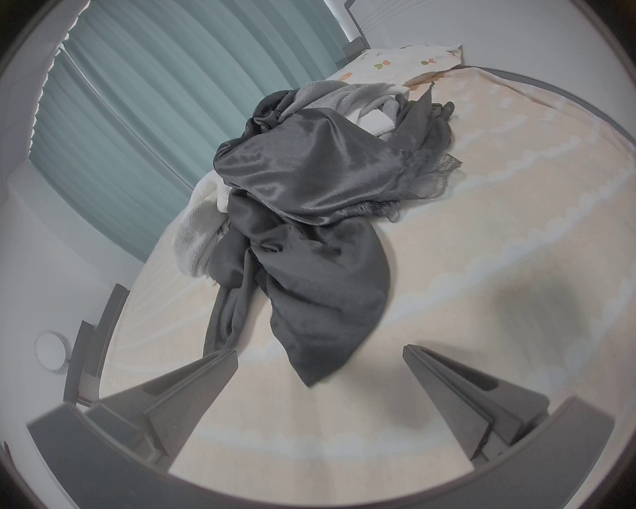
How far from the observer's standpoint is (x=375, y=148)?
0.564 feet

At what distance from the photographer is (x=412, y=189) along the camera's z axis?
0.498 feet

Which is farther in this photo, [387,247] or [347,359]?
[387,247]

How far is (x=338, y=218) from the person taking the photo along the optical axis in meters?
0.167

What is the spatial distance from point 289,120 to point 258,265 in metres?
0.179

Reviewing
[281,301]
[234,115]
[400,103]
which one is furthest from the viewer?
[234,115]

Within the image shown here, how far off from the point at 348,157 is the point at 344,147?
0.013 m

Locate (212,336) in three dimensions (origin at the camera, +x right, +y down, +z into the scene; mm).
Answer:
(-120, 93, 179)

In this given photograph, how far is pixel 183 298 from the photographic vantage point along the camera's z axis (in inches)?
12.26

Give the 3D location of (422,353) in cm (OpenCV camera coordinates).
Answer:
(5.2, 4.8, 7.6)

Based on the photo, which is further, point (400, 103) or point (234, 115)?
point (234, 115)

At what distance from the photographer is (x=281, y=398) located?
0.118 metres

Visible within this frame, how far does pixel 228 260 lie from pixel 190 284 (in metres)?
0.211

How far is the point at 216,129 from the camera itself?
1.141 metres

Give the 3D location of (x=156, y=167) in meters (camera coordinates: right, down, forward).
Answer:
(-1.473, -0.807, 1.226)

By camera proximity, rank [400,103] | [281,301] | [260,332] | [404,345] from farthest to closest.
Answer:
[400,103]
[260,332]
[281,301]
[404,345]

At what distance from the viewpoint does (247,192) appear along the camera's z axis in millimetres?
194

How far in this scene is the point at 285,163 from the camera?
0.170 meters

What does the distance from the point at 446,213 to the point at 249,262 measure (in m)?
0.194

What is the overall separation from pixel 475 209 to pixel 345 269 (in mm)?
122

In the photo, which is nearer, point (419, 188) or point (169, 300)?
point (419, 188)

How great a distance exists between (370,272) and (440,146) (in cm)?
18.1

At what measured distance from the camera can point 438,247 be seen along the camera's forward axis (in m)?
0.124
